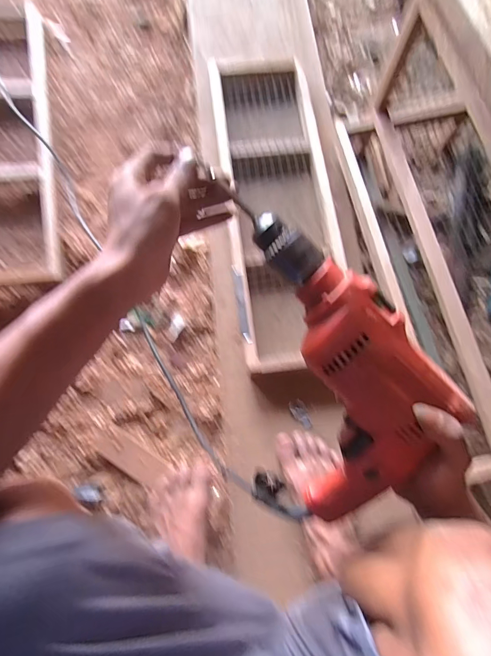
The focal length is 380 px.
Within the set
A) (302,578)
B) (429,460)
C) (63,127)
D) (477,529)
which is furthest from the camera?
(63,127)

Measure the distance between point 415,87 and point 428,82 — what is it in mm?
47

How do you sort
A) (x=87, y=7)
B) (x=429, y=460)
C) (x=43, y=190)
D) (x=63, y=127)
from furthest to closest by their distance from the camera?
(x=87, y=7) > (x=63, y=127) > (x=43, y=190) > (x=429, y=460)

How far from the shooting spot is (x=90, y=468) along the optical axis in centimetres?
63.5

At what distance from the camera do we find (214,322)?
2.247 feet

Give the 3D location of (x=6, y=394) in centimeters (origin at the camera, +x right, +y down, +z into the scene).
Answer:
(-14.6, 4.1, 23.3)

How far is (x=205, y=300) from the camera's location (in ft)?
2.27

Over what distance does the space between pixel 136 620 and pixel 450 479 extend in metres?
0.27

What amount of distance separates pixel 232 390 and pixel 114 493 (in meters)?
0.25

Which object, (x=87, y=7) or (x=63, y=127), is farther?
(x=87, y=7)

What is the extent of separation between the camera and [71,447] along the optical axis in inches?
25.26

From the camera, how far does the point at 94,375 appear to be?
0.67 meters

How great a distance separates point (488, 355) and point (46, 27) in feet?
3.79

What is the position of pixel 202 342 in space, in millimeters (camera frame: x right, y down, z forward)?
(-77, 25, 684)

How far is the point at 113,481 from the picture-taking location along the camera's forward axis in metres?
0.62

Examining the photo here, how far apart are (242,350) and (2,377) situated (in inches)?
16.87

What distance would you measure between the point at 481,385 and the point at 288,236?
1.389ft

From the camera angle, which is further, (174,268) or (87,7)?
(87,7)

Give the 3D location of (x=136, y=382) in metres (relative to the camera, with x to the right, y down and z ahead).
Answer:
(-0.191, 0.094, 0.662)

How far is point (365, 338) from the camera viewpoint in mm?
295

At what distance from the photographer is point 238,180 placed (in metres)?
0.72

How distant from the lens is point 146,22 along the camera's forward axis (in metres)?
0.88

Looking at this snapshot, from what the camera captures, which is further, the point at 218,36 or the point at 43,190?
the point at 218,36
